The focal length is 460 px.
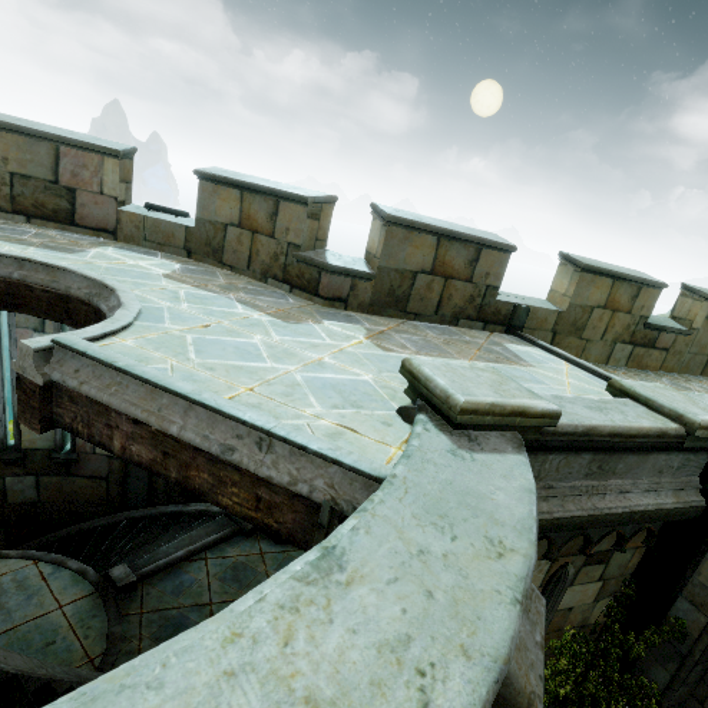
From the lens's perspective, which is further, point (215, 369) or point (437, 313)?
point (437, 313)

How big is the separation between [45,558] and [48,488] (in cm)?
300

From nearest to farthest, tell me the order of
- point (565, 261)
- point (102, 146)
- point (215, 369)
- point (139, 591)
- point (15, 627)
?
point (215, 369) < point (15, 627) < point (139, 591) < point (102, 146) < point (565, 261)

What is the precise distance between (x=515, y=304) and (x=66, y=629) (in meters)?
8.25

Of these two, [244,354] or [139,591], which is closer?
[244,354]

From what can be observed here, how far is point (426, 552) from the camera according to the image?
1.93m

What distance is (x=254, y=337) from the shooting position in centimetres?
474

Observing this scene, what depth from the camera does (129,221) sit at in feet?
26.5

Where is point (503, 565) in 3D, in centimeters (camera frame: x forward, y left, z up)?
(195, -67, -94)

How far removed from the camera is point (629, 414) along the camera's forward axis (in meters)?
4.53

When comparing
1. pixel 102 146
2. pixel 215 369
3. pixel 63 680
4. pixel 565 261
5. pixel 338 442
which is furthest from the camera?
pixel 565 261

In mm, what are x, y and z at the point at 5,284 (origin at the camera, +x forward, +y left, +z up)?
(5505, 4042, 783)

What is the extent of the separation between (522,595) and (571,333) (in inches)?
310

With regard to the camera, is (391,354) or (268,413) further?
(391,354)

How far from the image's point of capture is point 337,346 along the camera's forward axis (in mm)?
5115

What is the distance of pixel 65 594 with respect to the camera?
6.35 m

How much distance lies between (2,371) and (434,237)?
8.01 m

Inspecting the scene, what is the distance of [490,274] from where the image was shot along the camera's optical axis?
7.62m

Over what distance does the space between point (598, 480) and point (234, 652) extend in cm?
437

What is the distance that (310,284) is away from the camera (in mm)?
7002

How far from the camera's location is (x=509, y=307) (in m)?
7.99

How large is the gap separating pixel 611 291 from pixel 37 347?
9011mm

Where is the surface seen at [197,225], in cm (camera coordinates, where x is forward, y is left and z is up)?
(793, 261, 211)
